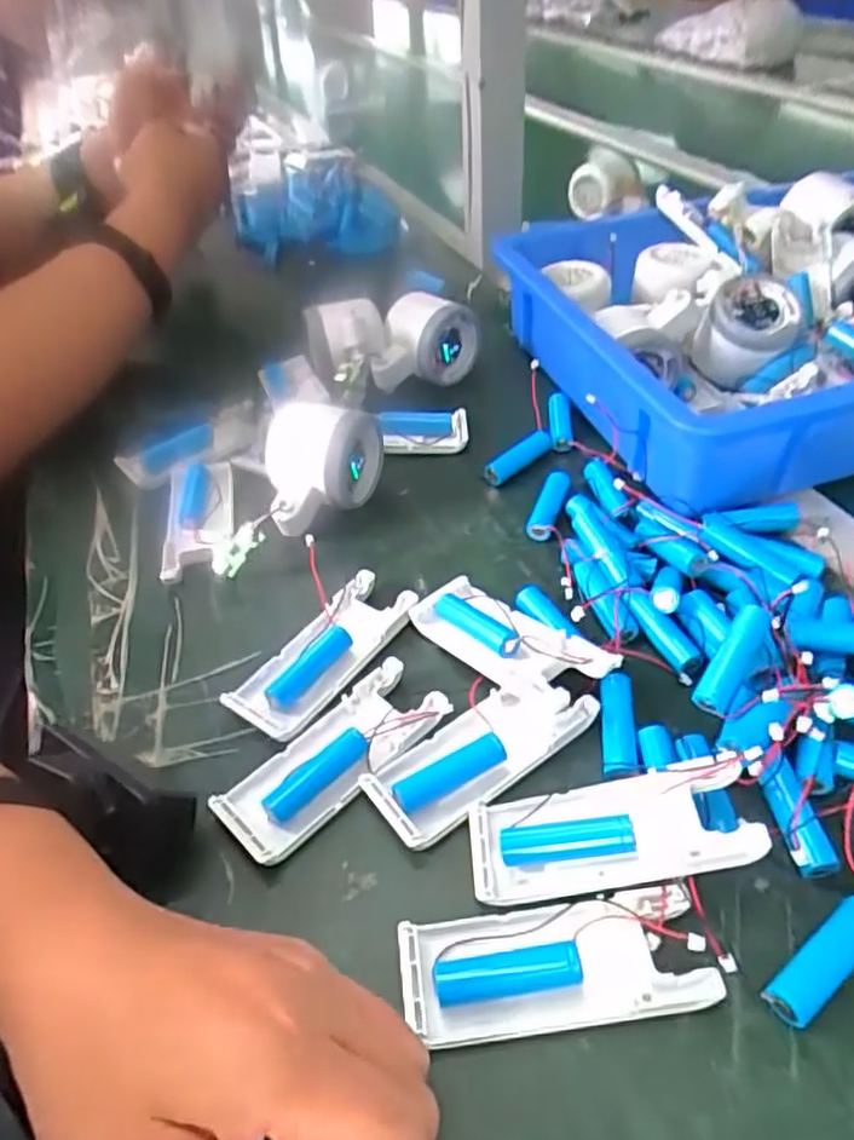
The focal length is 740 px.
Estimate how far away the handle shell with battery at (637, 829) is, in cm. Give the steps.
Opposite edges: (474, 889), (766, 825)
True size ≈ 11.4 cm
Size in pixels = √((766 − 474)² + (889 − 825)²) = 299 px
Depth = focal length × true size / size in pixels = 740 × 11.4 / 299 = 28.2 cm
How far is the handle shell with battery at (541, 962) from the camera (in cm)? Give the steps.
Opposite edges: (402, 1013), (720, 970)
True size ≈ 11.2 cm
Size in pixels = √((720 − 402)² + (1013 − 970)²) = 321 px
Depth = focal length × true size / size in pixels = 740 × 11.2 / 321 = 25.8 cm
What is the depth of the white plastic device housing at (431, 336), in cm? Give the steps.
Opposite edges: (372, 361), (476, 361)
True size ≈ 7.7 cm
Size in pixels = 476 − 372 = 104 px
Depth = focal length × true size / size in pixels = 740 × 7.7 / 104 = 54.8 cm
